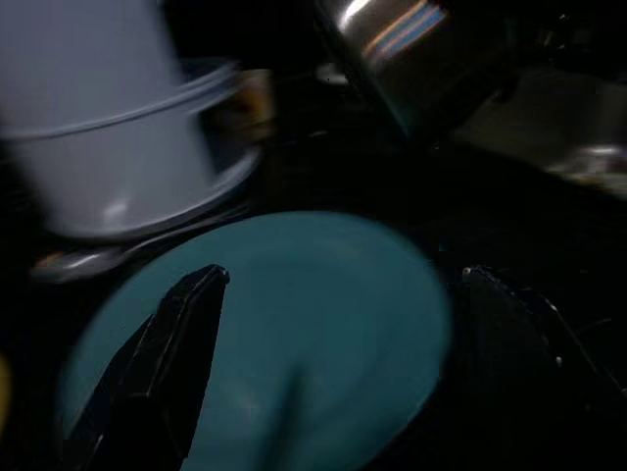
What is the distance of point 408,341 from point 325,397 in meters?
0.052

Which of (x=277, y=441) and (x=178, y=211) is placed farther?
(x=178, y=211)

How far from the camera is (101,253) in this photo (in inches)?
13.36

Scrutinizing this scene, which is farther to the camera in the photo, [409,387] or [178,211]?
[178,211]

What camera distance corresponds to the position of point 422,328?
0.706ft

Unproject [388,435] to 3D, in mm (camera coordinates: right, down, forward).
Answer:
(31, 88, 171)

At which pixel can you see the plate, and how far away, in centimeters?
(313,343), 21.8 centimeters

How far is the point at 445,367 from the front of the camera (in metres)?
0.195

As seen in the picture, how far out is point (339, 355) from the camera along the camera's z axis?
0.209 metres

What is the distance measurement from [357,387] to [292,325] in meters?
0.056

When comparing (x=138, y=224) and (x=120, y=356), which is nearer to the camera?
(x=120, y=356)

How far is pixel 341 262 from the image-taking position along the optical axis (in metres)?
0.273

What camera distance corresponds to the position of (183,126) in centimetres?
35.2

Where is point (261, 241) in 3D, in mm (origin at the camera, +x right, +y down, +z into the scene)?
(-41, 9, 305)

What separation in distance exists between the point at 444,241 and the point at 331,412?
0.509ft

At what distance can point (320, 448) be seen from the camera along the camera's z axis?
0.171 m

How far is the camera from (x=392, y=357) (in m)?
0.203

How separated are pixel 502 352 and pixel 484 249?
20.6cm
